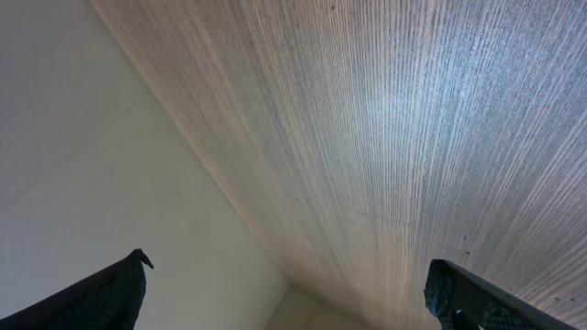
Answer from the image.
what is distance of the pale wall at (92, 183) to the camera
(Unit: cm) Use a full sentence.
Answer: Along the camera's viewing axis, the pale wall at (92, 183) is 40.5 centimeters out.
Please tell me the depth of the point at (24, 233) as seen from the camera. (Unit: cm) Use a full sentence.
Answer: The point at (24, 233) appears at a camera distance of 35.2 centimeters.
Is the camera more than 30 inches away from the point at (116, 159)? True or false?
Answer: false
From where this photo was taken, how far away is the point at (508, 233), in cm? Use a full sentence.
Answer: From where the picture was taken, the point at (508, 233) is about 28.3 centimeters away.
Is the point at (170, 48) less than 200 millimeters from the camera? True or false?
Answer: false
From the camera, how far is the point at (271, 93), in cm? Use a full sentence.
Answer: The z-distance from the camera to the point at (271, 93) is 30.6 centimeters.
